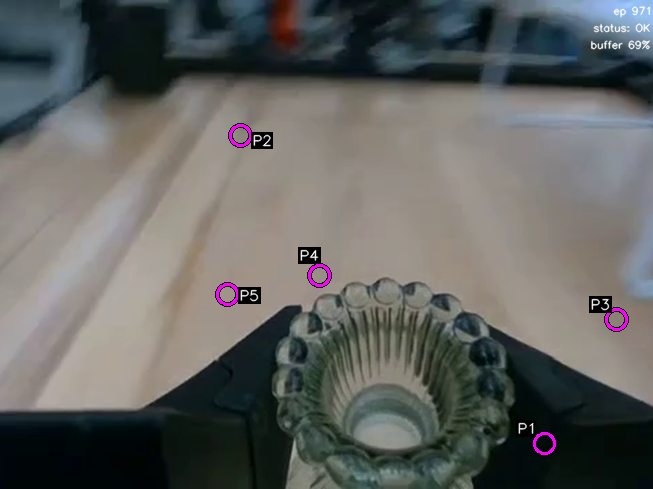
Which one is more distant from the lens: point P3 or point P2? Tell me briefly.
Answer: That's point P2.
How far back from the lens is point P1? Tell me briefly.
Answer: Its depth is about 2.4 inches.
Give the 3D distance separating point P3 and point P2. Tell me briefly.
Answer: Looks like 14.7 inches.
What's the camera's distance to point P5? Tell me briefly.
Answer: Looks like 10.5 inches.
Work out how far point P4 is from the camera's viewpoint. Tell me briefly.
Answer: 11.1 inches, roughly.
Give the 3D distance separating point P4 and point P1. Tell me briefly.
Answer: It comes to 8.9 inches.
